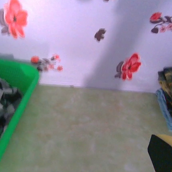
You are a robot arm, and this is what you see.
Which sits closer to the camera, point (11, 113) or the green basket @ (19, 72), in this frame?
point (11, 113)
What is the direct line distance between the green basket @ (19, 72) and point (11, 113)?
around 0.148m
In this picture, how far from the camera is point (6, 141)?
around 0.318m
